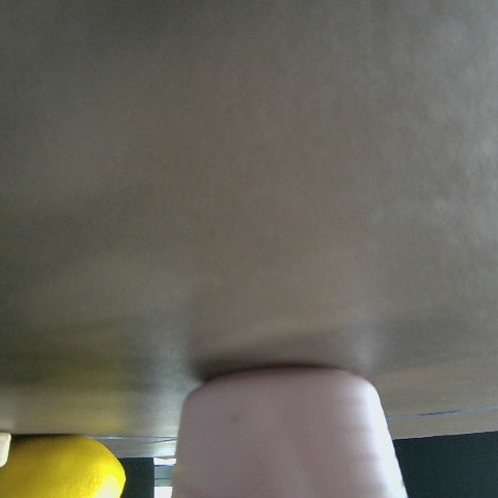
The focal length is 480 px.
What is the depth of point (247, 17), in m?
0.027
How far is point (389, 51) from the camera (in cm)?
3.0
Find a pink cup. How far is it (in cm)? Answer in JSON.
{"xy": [277, 433], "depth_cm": 11.6}
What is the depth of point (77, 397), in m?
0.158
